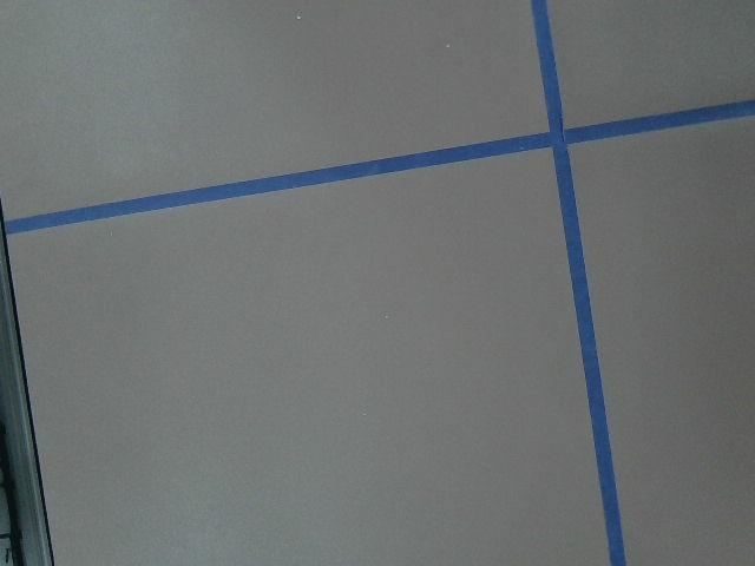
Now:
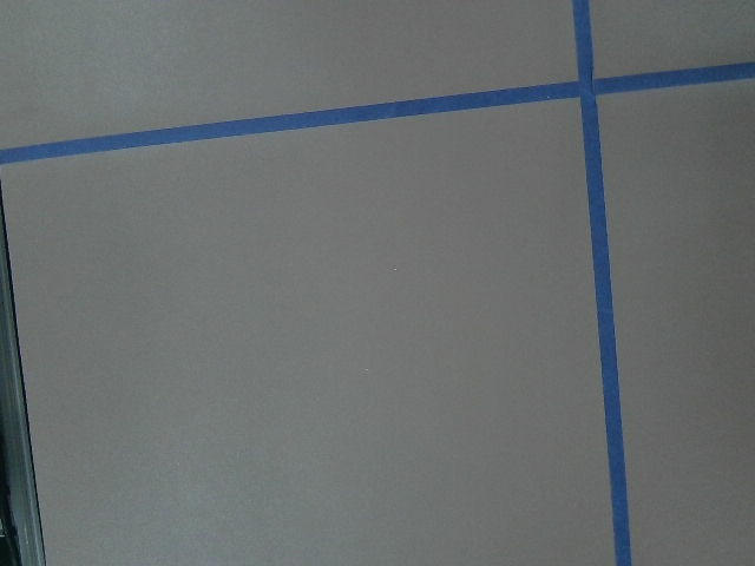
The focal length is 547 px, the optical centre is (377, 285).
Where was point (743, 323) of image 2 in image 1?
[722, 352]
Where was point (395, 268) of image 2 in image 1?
[387, 315]
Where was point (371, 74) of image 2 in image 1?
[354, 135]
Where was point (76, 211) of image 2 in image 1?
[80, 276]
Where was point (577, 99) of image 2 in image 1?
[549, 149]
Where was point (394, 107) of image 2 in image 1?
[378, 165]
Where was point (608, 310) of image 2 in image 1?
[591, 346]
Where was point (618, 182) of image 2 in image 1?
[593, 224]
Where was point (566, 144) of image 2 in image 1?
[542, 191]
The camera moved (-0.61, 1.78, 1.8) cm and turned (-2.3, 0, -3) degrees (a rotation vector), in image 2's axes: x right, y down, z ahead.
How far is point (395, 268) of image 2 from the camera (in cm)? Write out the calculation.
Same point in image 1: (387, 315)
Lens distortion: small
With the camera's turn undone = (387, 315) rotated by (2.3, 0, 3) degrees = (386, 294)
Disparity in y = 294 − 268 = 26 px
Pixels from centre = 294 − 285 = 9 px
Depth = (focal length × move down − pixels from centre × move ahead) / disparity = (547 × 1.78 − 9 × 1.8) / 26 = (973.66 − 16.2) / 26 = 957.46 / 26 = 36.8 cm
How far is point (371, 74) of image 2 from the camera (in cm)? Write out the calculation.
Same point in image 1: (354, 135)
Lens distortion: small
With the camera's turn undone = (354, 135) rotated by (2.3, 0, 3) degrees = (362, 110)
Disparity in y = 110 − 74 = 36 px
Pixels from centre = 110 − 285 = -175 px
Depth = (focal length × move down − pixels from centre × move ahead) / disparity = (547 × 1.78 − (-175) × 1.8) / 36 = (973.66 − (-315)) / 36 = 1288.66 / 36 = 35.8 cm
